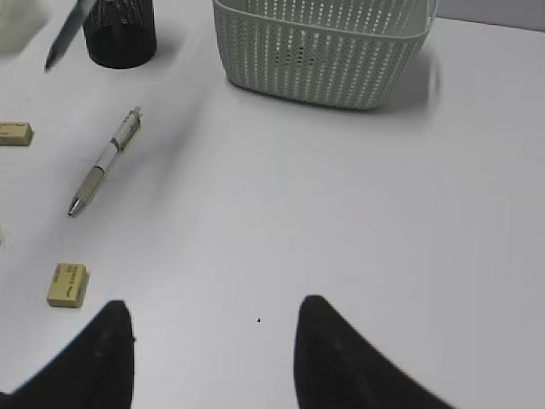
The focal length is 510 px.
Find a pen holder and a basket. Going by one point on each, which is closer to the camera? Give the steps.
Pen holder: pixel (118, 28), depth ≈ 51.0 cm
Basket: pixel (332, 52), depth ≈ 45.0 cm
Comparison: 45.0 < 51.0
Closer: basket
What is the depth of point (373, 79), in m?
0.46
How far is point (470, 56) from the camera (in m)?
0.56
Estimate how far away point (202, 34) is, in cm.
57.8
